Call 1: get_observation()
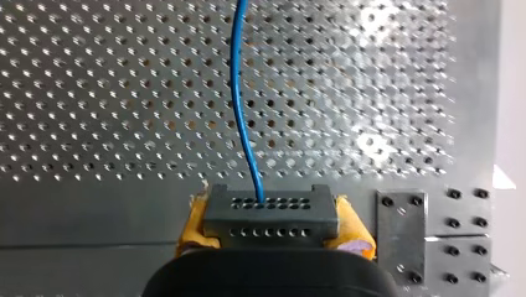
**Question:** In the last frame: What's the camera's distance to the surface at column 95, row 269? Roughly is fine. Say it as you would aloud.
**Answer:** thirty-eight centimetres

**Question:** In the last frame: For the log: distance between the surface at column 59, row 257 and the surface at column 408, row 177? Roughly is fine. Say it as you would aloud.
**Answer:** thirty-six centimetres

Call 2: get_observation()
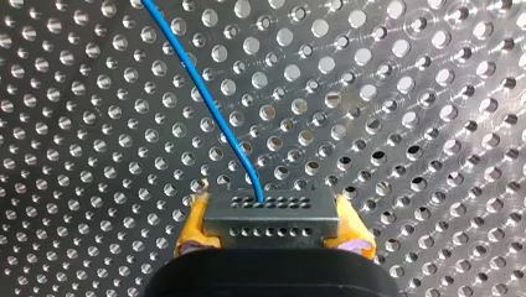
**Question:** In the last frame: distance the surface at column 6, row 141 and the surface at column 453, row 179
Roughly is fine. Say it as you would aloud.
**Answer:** thirty centimetres

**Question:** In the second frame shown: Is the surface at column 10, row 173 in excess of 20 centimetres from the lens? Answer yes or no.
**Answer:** yes

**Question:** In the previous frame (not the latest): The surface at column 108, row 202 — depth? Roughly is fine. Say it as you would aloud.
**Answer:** thirty-seven centimetres

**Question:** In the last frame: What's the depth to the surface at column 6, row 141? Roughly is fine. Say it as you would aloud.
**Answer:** twenty-seven centimetres

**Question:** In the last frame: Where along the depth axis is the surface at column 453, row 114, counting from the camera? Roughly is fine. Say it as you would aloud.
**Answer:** twenty-one centimetres

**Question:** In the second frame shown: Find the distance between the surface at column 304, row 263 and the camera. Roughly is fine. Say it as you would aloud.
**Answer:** eight centimetres

